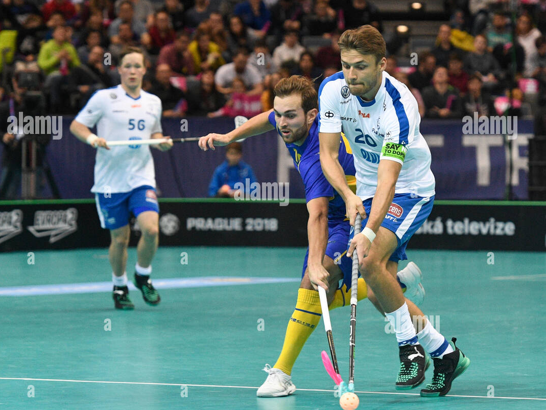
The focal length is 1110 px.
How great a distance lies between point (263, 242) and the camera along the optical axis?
53.1 ft

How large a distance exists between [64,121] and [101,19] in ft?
8.76

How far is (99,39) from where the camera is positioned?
1722 centimetres

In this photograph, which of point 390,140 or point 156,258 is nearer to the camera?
point 390,140

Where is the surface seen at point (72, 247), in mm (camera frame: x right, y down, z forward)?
(-2856, 607, 15724)

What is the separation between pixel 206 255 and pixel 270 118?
870cm

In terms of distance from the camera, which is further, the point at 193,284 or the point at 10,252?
the point at 10,252

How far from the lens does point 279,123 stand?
6.28m

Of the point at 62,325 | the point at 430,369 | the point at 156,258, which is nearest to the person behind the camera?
the point at 430,369

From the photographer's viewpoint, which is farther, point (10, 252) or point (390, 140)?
point (10, 252)

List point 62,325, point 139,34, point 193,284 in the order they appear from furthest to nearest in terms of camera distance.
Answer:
point 139,34 > point 193,284 > point 62,325

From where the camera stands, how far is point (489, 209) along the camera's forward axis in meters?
15.4

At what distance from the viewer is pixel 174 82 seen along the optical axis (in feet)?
57.0

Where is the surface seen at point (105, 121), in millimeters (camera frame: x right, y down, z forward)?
(-1558, -772, 10290)

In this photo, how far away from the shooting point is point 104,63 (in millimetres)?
16919

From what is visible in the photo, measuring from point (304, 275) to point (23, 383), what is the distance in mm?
1773

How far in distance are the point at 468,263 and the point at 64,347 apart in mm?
7188

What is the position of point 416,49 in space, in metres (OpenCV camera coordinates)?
(2.48, -2.69, 19.20)

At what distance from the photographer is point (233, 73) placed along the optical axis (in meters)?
17.6

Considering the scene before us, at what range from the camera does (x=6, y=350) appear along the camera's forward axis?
7706 millimetres

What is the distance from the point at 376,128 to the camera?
601cm

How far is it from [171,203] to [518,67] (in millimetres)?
6270

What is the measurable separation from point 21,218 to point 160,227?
206 cm
